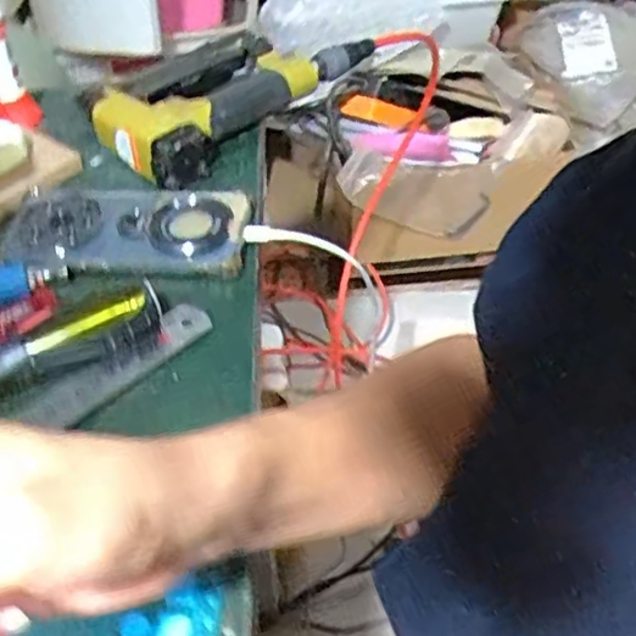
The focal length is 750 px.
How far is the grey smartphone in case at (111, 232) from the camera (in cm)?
50.8
